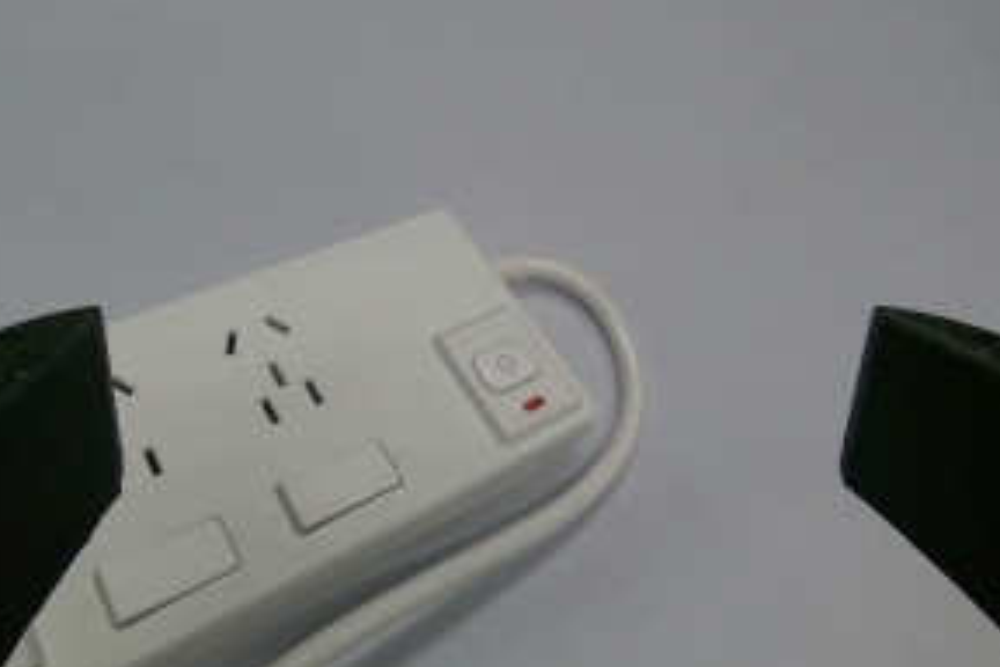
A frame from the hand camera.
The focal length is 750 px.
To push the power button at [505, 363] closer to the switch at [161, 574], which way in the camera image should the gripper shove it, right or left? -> Left.
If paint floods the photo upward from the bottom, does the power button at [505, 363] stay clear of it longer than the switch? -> Yes.
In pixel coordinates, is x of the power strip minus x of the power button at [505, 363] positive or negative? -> Negative.
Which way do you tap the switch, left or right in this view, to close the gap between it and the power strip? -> Right.
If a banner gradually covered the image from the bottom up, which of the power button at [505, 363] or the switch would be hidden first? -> The switch.
